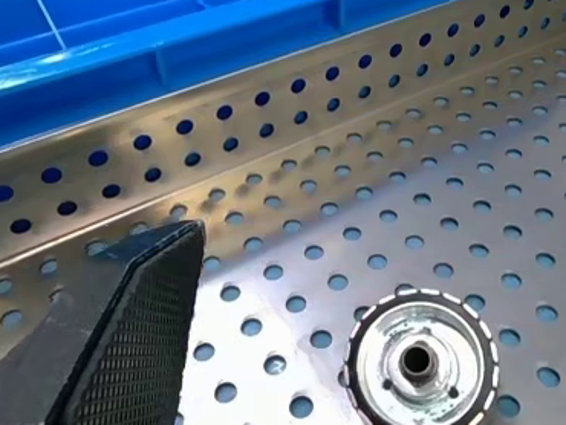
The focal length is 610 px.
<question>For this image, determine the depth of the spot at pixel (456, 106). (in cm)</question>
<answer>25.5 cm from the camera.</answer>
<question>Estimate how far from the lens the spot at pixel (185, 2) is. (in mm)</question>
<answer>I'd estimate 260 mm.</answer>
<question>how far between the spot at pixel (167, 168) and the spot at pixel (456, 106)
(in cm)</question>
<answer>12.5 cm</answer>
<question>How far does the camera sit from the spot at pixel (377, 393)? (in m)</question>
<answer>Estimated at 0.144 m.</answer>
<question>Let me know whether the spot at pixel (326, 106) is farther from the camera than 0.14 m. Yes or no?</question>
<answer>Yes.</answer>
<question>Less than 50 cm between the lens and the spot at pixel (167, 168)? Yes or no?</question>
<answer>Yes.</answer>
